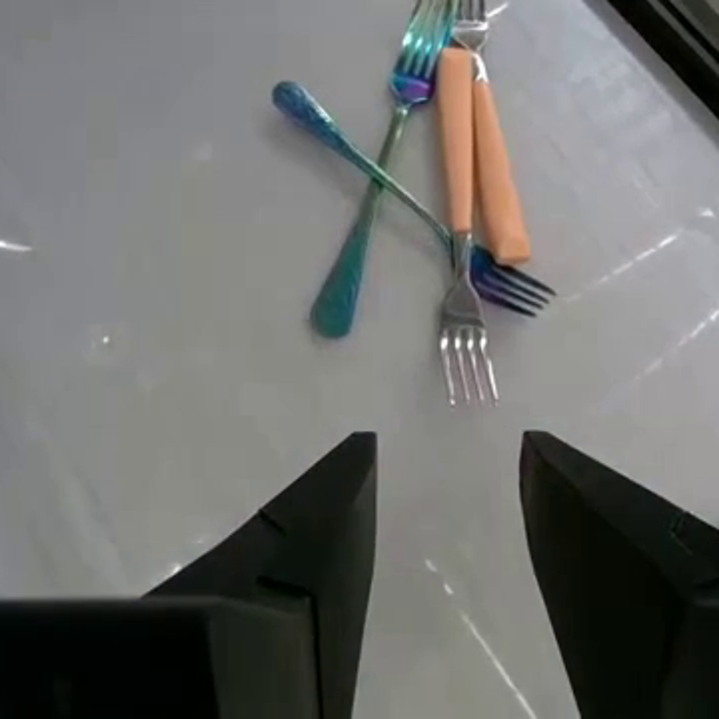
Distance from the jaw tips to the teal fork at pixel (342, 294) along the approach axis? (in centimeters) Tell me briefly. -> Estimated 20.8 centimetres.
How far is the fingertip position from the orange-handled fork at pixel (494, 176)? (in centimeters) Tell me briefly. -> approx 25.3 centimetres
Tell me whether the teal fork at pixel (342, 294) sits left of the fingers. -> Yes.
